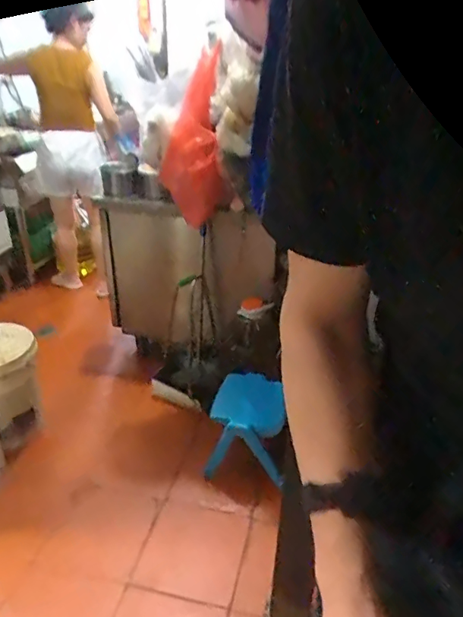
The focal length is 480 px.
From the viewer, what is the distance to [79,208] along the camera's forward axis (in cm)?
242.8

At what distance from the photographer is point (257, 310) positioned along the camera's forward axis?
170.3 cm

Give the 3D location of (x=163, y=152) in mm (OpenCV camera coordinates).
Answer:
(-206, -472, 1438)

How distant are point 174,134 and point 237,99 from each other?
0.381 m

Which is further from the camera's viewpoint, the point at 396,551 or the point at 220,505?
the point at 220,505

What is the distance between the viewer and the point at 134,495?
1572 millimetres

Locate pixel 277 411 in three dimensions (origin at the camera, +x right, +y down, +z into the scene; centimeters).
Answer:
(14.6, 32.6, 150.9)

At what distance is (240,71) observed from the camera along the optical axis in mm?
1146

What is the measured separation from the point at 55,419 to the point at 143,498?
403 millimetres

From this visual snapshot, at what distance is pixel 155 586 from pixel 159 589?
0.045 ft

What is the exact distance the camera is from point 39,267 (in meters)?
2.670

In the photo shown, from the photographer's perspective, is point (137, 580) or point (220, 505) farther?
point (220, 505)

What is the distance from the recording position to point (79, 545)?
55.63 inches

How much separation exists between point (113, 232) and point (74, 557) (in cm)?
109.2

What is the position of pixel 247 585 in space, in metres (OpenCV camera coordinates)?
(0.042, 0.712, 1.221)

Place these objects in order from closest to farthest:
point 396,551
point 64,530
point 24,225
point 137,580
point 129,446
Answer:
point 396,551 → point 137,580 → point 64,530 → point 129,446 → point 24,225

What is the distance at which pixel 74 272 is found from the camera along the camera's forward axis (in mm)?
2457

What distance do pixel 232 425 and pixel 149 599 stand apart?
51.6 centimetres

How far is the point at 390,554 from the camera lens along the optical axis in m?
0.428

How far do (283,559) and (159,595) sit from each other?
0.367m

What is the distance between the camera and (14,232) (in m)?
2.328

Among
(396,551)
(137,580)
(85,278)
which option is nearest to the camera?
(396,551)

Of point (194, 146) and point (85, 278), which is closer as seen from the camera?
point (194, 146)
